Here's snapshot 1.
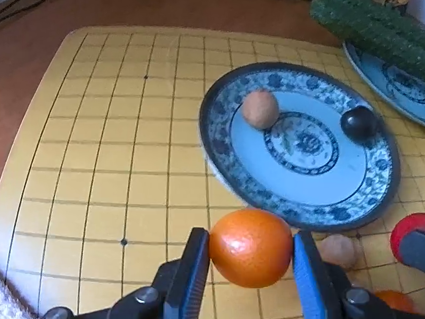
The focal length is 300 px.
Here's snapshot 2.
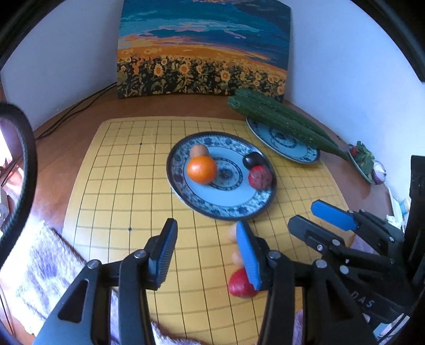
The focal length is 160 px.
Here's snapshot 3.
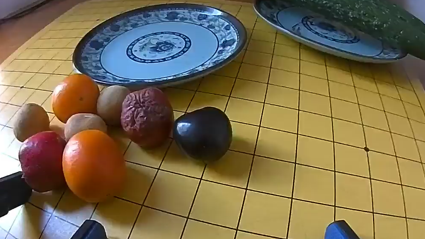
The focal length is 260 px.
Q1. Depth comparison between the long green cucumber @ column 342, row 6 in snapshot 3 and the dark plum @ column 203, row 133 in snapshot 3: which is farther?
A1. Looking at the long green cucumber @ column 342, row 6 in snapshot 3 and the dark plum @ column 203, row 133 in snapshot 3, the one further back is the long green cucumber.

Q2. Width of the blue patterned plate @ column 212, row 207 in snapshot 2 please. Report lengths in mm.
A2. Edge to edge, the blue patterned plate @ column 212, row 207 in snapshot 2 spans 147mm.

